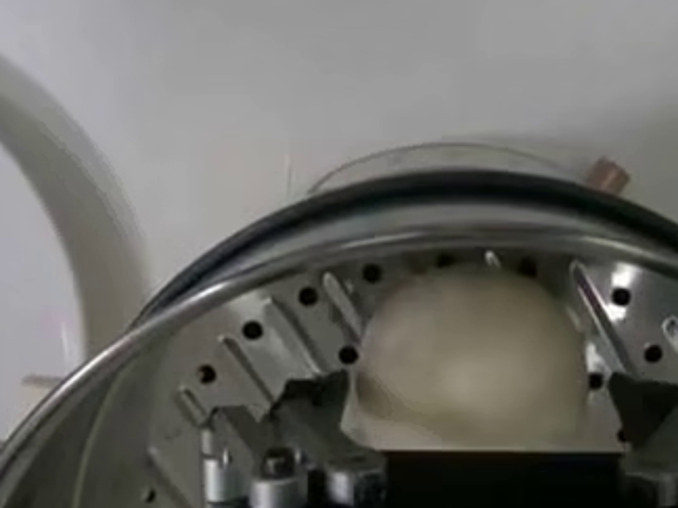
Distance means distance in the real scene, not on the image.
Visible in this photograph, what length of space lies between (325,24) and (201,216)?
119 millimetres

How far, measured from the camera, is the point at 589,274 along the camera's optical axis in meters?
0.232

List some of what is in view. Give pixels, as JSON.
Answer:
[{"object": "baozi", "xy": [467, 352]}]

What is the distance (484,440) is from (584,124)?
0.212 meters

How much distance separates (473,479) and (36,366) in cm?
31.2

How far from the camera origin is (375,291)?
244 mm

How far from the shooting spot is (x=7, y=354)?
0.404m

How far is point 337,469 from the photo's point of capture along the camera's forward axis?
15.4 cm

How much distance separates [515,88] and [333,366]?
19.2 centimetres

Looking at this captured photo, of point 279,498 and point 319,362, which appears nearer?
point 279,498

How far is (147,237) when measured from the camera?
1.269 feet

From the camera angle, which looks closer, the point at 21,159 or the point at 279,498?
the point at 279,498

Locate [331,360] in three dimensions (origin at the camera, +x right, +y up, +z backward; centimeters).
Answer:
(-0.2, -3.9, -25.7)

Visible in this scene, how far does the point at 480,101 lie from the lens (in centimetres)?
36.4

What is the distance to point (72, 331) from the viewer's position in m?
0.394

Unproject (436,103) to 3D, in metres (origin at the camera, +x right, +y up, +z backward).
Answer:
(0.052, 0.080, -0.363)

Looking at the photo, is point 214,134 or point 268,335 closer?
point 268,335

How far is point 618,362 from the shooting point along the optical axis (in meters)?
0.251
